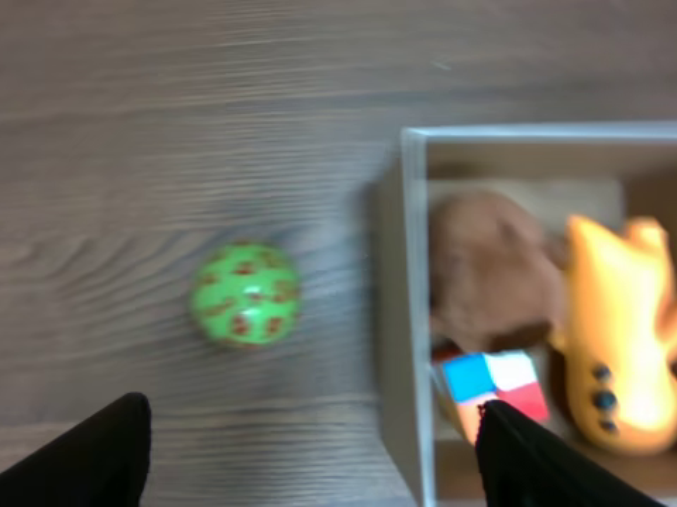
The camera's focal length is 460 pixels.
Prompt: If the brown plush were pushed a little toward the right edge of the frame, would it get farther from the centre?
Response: yes

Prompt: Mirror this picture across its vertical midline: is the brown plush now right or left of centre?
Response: left

